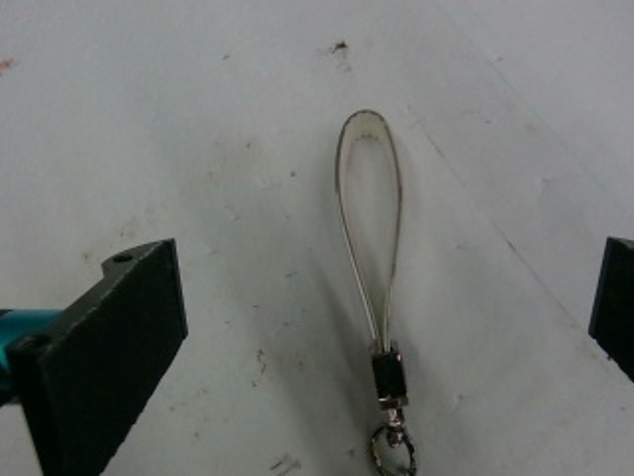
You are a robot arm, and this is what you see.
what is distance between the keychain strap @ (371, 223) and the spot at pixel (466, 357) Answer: It comes to 0.052 metres.
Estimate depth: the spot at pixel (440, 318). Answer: 0.136 metres.
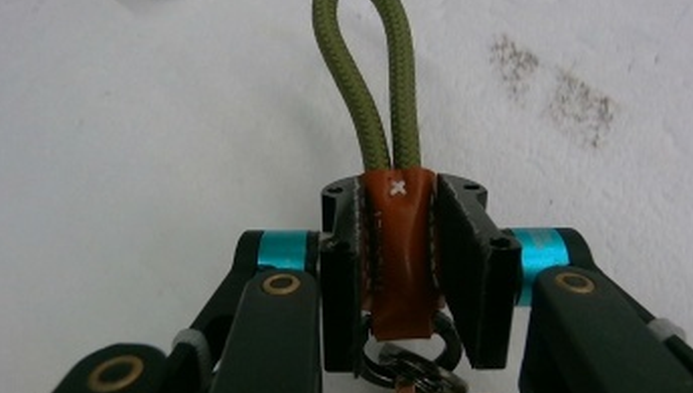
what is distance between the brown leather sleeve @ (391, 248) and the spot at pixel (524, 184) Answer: It comes to 0.066 metres.
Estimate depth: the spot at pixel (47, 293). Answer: 0.143 metres.
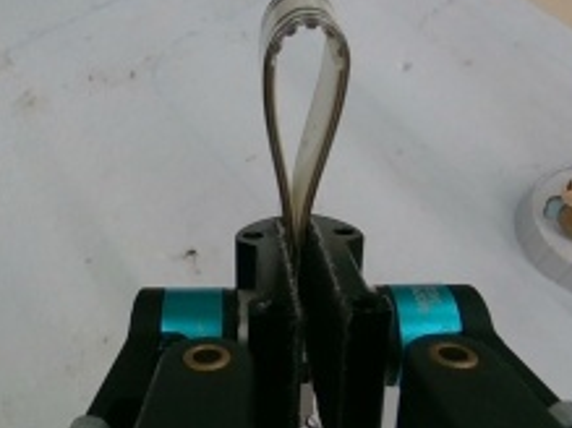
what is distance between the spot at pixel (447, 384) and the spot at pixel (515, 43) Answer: It comes to 0.289 metres.
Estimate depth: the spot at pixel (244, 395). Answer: 0.062 metres.
